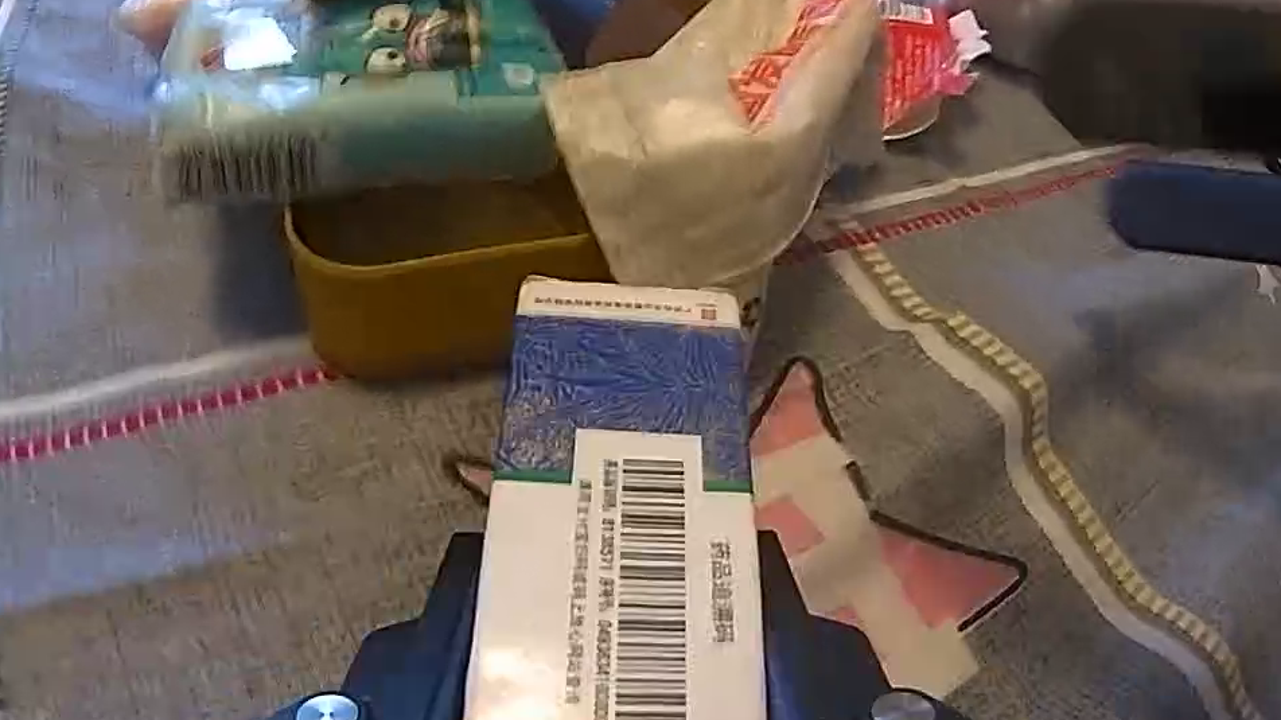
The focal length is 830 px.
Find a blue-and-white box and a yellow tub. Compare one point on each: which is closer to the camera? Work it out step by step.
Blue-and-white box: pixel (623, 521), depth ≈ 10.2 cm
Yellow tub: pixel (404, 296), depth ≈ 13.7 cm
Depths: 10.2 < 13.7
Closer to the camera: blue-and-white box
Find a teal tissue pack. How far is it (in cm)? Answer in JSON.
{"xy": [365, 78], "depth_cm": 13.5}
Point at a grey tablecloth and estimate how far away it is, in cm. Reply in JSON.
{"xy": [85, 521], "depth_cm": 12.2}
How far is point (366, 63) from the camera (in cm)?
13.9
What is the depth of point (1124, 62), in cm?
7.8
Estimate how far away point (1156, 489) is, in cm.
16.3
